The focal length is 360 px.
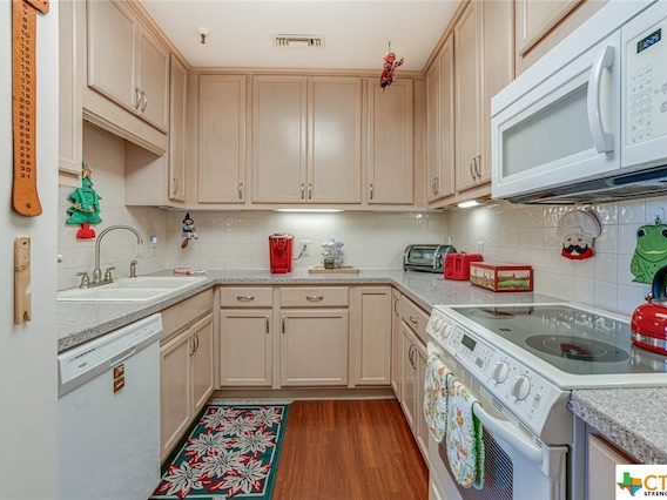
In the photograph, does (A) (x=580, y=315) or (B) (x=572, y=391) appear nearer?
(B) (x=572, y=391)

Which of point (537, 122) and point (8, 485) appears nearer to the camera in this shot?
point (8, 485)

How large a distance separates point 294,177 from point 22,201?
1.95 metres

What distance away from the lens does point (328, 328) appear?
2.47 m

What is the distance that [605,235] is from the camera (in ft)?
4.22

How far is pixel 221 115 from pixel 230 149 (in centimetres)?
26

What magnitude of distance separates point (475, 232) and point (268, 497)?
192 cm

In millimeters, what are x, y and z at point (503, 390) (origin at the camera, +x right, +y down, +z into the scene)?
(377, 311, 785)

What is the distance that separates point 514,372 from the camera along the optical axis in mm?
768

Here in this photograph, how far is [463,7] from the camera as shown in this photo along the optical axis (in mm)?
1871

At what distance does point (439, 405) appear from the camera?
1.09 m

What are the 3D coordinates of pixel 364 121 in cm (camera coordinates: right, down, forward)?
(23, -96, 266)

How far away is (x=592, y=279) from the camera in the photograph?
4.40 ft

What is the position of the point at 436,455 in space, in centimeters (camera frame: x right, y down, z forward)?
(38, 77, 133)

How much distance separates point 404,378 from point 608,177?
1.58 meters

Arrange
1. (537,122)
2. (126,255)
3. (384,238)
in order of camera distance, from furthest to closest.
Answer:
(384,238)
(126,255)
(537,122)

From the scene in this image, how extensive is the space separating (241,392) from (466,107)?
230cm

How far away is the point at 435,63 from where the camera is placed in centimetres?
240

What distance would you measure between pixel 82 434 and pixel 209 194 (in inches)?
72.6

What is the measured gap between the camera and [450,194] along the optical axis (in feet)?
7.06

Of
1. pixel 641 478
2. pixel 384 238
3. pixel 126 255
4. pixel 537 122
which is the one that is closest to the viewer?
pixel 641 478

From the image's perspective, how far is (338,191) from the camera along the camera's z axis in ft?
8.75
